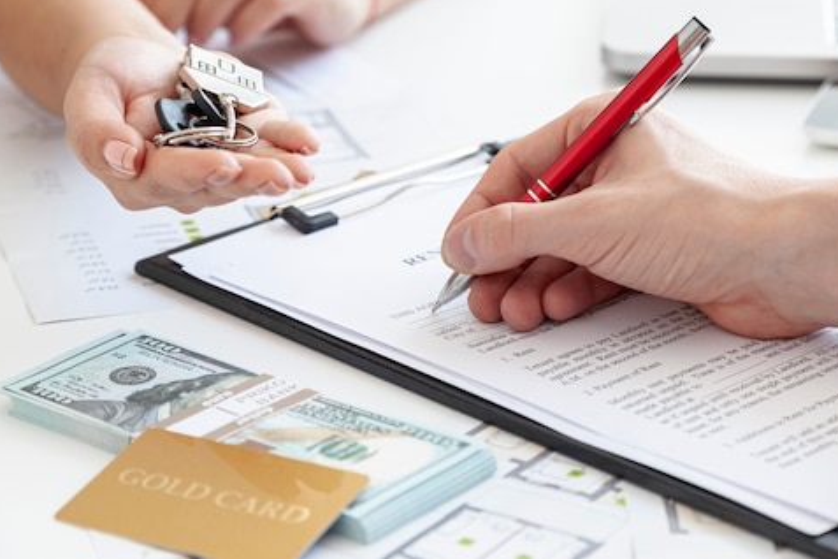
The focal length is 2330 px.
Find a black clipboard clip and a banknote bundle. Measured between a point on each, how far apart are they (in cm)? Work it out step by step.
Black clipboard clip: at (371, 181), depth ≈ 89.0 cm
Banknote bundle: at (246, 419), depth ≈ 71.5 cm
Gap in the image plane ≈ 7.9 cm
Depth gap = 89.0 - 71.5 = 17.5 cm
Distance = sqrt(gap in the image plane^2 + depth gap^2) = sqrt(7.9^2 + 17.5^2) = 19.2 cm
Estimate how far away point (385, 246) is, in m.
0.838
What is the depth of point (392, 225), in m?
0.859
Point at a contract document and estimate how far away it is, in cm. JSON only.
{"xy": [614, 362], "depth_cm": 74.7}
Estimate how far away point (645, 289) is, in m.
0.775
